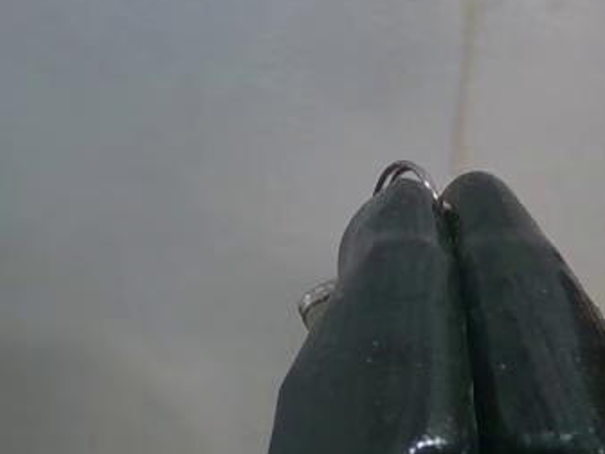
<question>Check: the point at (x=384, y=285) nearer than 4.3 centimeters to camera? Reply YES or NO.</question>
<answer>NO.</answer>
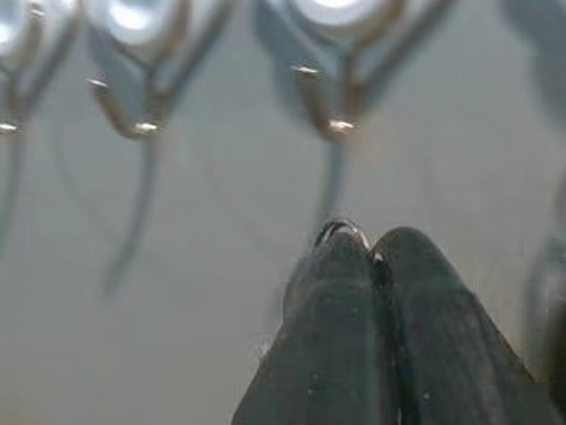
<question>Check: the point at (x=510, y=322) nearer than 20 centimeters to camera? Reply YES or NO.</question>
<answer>YES.</answer>
